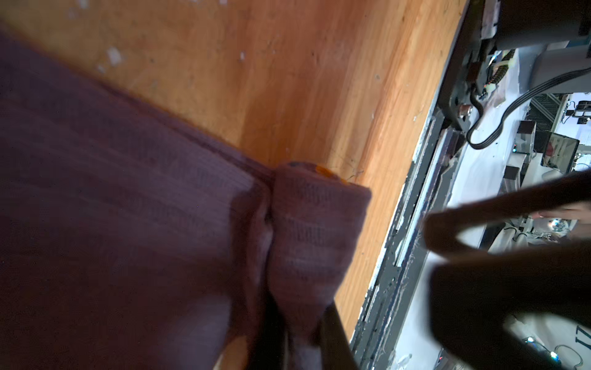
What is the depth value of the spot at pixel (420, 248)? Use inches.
9.2 in
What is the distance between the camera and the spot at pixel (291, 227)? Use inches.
2.7 in
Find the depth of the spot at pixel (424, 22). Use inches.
5.3 in
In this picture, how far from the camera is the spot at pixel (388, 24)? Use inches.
4.5 in
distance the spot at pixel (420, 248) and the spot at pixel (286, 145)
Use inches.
8.7 in
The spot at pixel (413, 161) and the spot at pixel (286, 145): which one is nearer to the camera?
the spot at pixel (286, 145)
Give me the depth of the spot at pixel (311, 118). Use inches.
3.8 in
